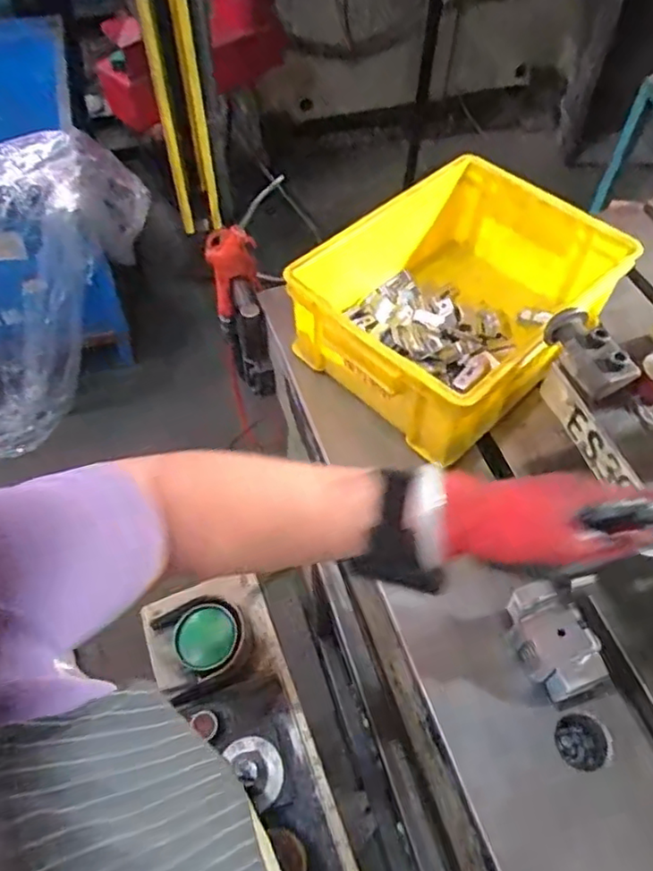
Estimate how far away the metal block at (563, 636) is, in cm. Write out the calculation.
Edge pixels: (522, 585), (584, 694)
Physical span ≈ 11.1 cm
Span in pixels = √((584 − 522)² + (694 − 585)²) = 125 px
Focal length ≈ 620 px
Depth = focal length × physical span / span in pixels = 620 × 11.1 / 125 = 55.1 cm
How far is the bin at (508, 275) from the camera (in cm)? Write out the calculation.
Edge pixels: (355, 397), (558, 196)
Physical span ≈ 34.3 cm
Span in pixels = √((558 − 355)² + (397 − 196)²) = 286 px
Depth = focal length × physical span / span in pixels = 620 × 34.3 / 286 = 74.4 cm
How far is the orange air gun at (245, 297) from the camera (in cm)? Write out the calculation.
Edge pixels: (269, 180), (260, 396)
Physical span ≈ 30.1 cm
Span in pixels = √((269 − 260)² + (396 − 180)²) = 216 px
Depth = focal length × physical span / span in pixels = 620 × 30.1 / 216 = 86.4 cm
